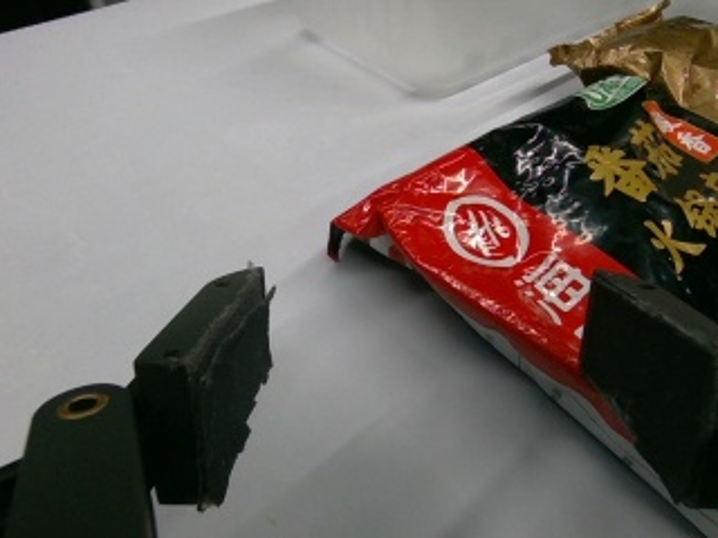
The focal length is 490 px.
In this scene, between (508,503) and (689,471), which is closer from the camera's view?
(689,471)

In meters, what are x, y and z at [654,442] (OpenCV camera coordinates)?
(0.045, 0.027, 0.072)

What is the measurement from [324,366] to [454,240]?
53mm

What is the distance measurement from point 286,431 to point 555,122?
0.133 m

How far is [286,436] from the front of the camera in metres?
0.130

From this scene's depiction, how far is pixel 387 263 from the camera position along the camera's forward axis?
170 millimetres

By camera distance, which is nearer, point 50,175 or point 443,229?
point 443,229

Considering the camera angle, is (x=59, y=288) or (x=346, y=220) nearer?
(x=346, y=220)

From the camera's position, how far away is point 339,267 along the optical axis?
170 mm

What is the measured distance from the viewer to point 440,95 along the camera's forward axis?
0.245m

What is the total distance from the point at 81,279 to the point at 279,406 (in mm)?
89

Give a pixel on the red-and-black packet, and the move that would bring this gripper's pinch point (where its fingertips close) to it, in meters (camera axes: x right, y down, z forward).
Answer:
(582, 245), offset (0.048, -0.014, 0.022)

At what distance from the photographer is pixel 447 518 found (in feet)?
0.375

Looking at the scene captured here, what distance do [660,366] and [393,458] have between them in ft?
0.241

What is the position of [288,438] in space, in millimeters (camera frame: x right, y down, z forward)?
(-19, 45, 130)

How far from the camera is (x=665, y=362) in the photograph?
7.0cm

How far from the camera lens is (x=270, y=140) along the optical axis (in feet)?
0.740

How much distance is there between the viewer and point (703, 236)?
0.452 ft
